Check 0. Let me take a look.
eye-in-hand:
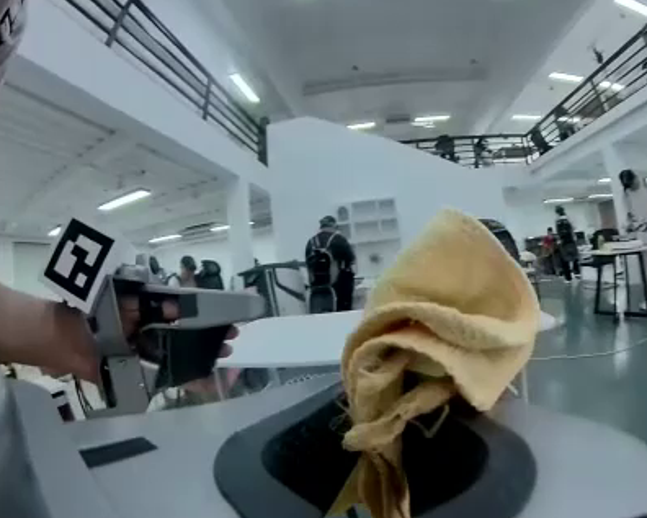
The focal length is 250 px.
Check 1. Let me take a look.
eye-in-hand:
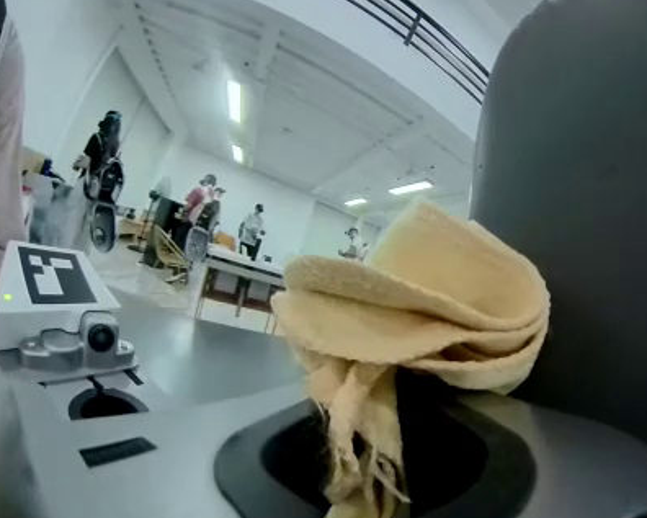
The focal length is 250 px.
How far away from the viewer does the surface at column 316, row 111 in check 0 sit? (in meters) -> 7.22
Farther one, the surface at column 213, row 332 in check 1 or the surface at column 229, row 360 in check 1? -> surface at column 213, row 332 in check 1
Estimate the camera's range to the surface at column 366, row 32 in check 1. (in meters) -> 1.75
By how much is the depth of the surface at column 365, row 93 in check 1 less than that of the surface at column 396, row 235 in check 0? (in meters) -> 1.12
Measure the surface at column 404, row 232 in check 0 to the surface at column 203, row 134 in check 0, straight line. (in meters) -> 3.04
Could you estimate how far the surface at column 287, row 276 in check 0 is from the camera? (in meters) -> 2.99
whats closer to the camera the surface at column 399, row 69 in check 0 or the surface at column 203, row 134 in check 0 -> surface at column 203, row 134 in check 0
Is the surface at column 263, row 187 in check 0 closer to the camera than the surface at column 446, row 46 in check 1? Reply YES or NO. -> NO
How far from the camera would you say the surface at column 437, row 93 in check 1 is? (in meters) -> 2.00
